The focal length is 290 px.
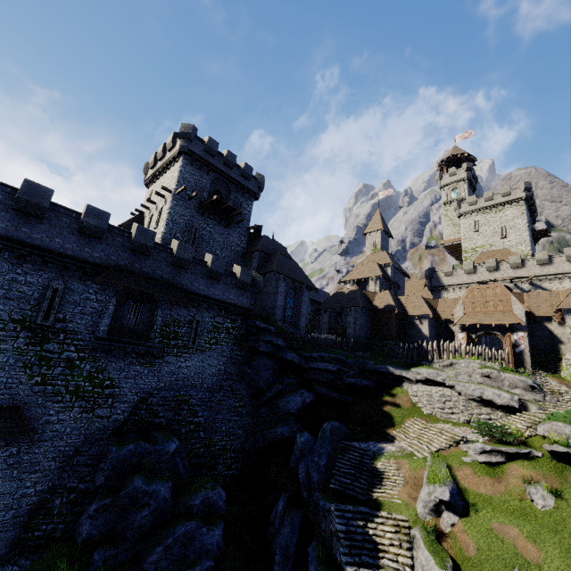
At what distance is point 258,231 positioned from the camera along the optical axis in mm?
37406

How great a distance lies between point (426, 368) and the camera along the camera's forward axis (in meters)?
26.0

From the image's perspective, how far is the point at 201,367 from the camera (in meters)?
22.8

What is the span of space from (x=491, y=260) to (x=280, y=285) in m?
36.0

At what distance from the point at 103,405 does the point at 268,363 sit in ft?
42.1

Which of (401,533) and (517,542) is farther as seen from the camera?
(401,533)

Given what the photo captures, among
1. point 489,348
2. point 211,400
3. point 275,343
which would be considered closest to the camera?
point 211,400

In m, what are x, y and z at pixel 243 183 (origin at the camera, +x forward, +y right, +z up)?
(34.97, -5.19, 12.51)

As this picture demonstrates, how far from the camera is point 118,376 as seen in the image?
1858 centimetres

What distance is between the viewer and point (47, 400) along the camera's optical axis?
16.0 m

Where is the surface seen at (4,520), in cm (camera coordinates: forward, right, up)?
(1431, -1407, -1179)

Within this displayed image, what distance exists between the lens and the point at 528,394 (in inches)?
853

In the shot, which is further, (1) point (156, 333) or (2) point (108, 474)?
(1) point (156, 333)

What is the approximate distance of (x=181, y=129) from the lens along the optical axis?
3000 centimetres

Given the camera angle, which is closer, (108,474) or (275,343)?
(108,474)

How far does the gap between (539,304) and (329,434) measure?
2745cm

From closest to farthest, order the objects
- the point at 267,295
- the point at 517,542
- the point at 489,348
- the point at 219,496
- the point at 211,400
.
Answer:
the point at 517,542
the point at 219,496
the point at 211,400
the point at 267,295
the point at 489,348

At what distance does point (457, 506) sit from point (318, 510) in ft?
25.9

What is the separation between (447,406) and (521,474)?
8.55 m

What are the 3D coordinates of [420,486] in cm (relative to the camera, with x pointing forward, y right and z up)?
(1675, 793, -1180)

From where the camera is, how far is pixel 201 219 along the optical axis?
101 ft

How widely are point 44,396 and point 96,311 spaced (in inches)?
207

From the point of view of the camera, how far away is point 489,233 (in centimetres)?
5125
